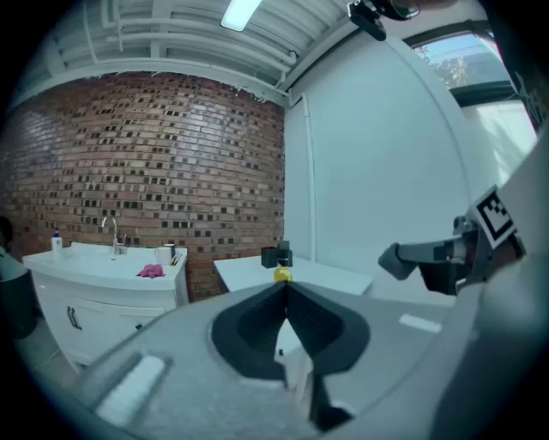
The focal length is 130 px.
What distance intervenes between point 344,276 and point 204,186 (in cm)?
107.4

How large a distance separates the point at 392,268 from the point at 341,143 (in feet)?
2.819

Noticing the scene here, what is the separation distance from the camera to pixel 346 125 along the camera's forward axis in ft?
2.325

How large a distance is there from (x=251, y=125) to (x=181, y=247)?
3.998 ft

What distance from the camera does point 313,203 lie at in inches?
36.08

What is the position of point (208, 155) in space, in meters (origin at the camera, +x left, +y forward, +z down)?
(0.550, 0.876, -0.490)

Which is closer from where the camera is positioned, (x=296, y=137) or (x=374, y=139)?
(x=374, y=139)

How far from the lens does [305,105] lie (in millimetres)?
978

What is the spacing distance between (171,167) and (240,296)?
1.068 meters

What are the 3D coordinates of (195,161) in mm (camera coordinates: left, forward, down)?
(631, 821, -425)

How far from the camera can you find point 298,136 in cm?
110.0

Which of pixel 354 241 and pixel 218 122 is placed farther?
pixel 218 122

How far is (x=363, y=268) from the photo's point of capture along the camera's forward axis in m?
0.613

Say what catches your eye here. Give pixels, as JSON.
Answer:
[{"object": "bottle", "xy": [282, 274]}, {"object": "cloth", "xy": [152, 271]}]

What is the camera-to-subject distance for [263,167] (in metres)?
1.141

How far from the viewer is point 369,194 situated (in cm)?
61.7

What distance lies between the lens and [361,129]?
625 mm

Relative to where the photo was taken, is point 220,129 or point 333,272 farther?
point 220,129
